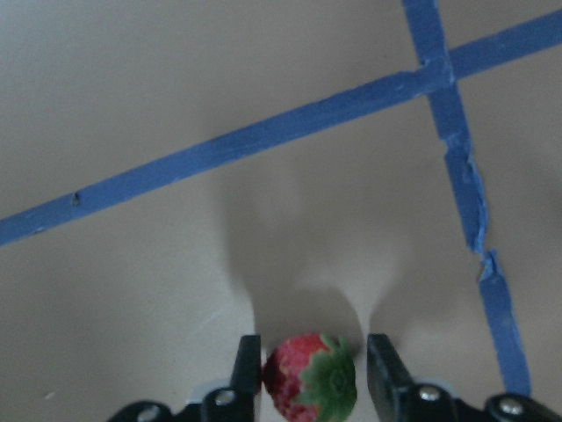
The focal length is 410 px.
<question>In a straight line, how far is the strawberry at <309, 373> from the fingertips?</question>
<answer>That's about 0.028 metres.</answer>
